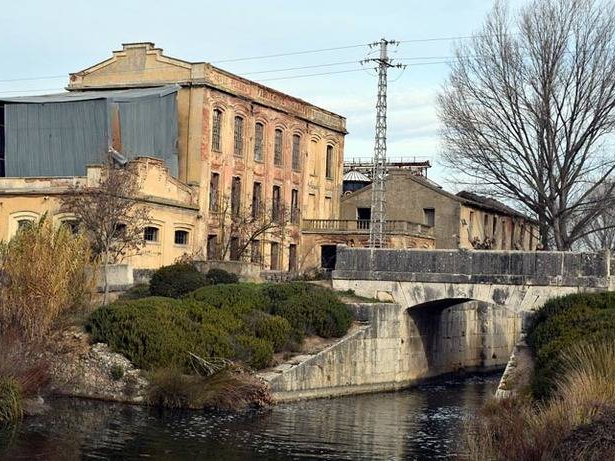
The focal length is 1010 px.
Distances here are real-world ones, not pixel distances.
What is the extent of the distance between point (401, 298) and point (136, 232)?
400 inches

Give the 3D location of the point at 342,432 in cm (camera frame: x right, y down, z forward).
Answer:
(79, 457, 2286)

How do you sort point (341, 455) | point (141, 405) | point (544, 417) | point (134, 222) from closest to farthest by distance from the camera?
1. point (544, 417)
2. point (341, 455)
3. point (141, 405)
4. point (134, 222)

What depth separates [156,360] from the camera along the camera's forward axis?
25721 mm

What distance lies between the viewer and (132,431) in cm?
2116

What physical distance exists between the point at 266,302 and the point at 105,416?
29.0 feet

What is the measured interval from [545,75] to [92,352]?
21.2 meters

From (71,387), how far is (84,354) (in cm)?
93

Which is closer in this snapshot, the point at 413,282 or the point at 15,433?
the point at 15,433

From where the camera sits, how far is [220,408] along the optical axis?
24.6 metres

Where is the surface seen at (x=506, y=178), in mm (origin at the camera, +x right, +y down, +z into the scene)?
(7793, -2036, 39559)

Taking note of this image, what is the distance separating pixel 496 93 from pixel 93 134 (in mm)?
16880

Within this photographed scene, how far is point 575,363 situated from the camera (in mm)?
20185

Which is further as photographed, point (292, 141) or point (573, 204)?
point (292, 141)

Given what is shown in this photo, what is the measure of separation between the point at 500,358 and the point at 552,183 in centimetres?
916

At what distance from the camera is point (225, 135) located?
4791cm

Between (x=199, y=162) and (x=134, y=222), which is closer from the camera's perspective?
(x=134, y=222)

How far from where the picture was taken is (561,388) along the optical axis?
734 inches

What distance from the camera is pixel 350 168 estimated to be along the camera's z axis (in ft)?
234

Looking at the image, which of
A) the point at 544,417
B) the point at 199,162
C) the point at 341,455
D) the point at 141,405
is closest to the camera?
the point at 544,417

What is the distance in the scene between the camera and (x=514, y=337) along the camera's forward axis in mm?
46433

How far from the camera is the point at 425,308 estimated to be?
3631cm

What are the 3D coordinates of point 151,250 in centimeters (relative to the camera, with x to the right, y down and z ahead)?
(-631, 81, 4085)
